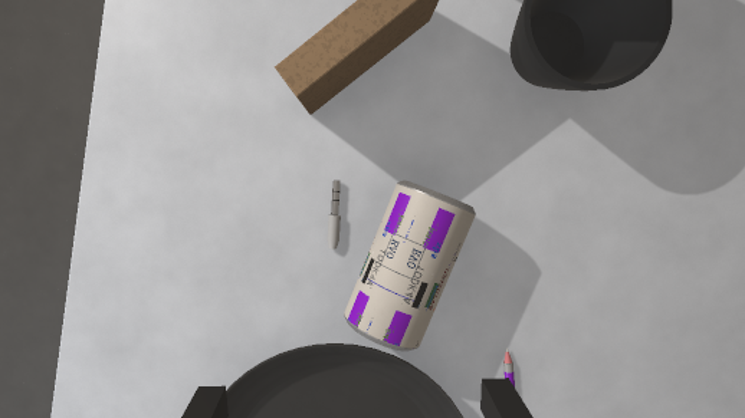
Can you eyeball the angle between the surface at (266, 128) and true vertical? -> 90 deg.
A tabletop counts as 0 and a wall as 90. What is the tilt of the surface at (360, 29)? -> 0 deg.
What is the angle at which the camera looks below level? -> 86 deg.
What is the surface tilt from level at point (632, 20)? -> 79 deg.
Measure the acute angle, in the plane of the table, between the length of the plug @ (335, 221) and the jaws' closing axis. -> 85 deg.
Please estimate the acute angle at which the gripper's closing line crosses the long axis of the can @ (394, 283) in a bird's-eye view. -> 67 deg.
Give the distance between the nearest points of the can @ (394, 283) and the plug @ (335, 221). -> 3 cm.
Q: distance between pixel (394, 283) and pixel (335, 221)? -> 8 cm.
